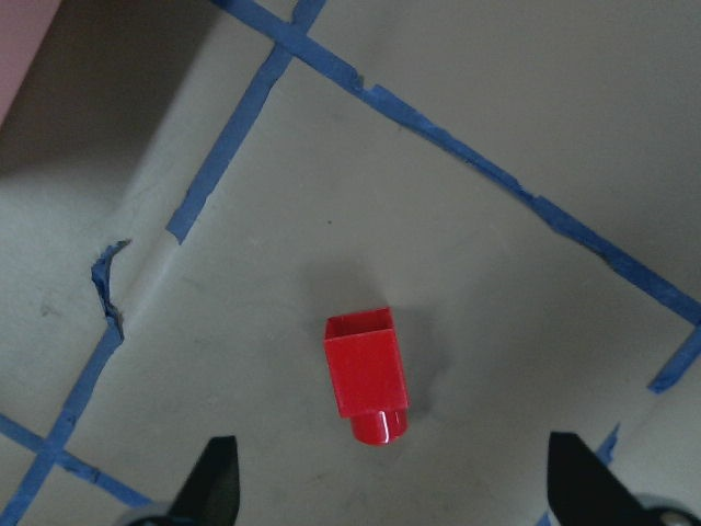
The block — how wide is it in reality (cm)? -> about 3.0 cm
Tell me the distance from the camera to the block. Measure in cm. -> about 21.7 cm
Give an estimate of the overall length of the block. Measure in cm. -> about 6.1 cm
